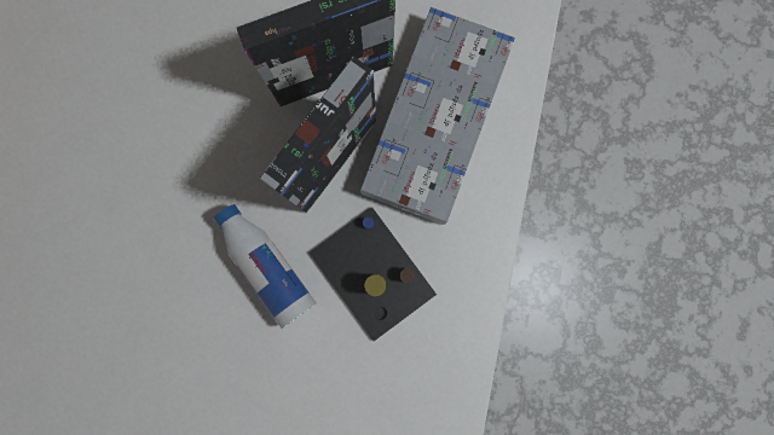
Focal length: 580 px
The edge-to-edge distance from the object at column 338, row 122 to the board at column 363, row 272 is 42 mm.
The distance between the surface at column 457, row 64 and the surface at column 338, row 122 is 212 mm.
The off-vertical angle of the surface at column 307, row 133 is 90 deg.
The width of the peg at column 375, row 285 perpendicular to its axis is 24 mm.
